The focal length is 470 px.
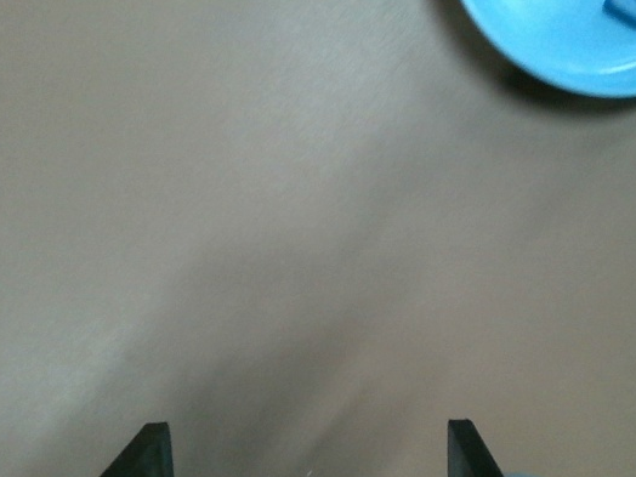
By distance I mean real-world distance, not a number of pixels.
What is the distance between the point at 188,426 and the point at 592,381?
0.833 ft

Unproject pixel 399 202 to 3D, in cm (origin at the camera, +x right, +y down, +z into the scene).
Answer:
(4.8, -2.1, 27.2)

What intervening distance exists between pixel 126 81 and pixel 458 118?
185mm

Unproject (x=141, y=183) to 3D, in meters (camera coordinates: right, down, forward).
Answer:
(-0.098, -0.030, 0.268)

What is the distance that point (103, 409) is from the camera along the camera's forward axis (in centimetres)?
28.0

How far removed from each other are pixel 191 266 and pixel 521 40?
222 millimetres

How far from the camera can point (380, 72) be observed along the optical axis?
26.5 cm

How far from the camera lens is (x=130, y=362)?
0.910ft

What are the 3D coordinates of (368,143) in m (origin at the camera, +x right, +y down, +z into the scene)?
(0.029, -0.054, 0.268)

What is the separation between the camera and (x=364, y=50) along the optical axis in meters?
0.263

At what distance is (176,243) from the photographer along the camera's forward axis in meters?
0.271

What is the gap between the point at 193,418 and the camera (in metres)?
0.281

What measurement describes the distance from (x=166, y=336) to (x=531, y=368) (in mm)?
223

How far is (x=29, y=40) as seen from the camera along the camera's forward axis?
26.0cm

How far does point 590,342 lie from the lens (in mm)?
283

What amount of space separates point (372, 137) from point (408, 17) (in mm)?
69

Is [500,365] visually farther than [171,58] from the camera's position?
Yes

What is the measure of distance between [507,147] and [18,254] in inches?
11.24

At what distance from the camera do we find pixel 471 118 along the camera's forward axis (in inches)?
10.55
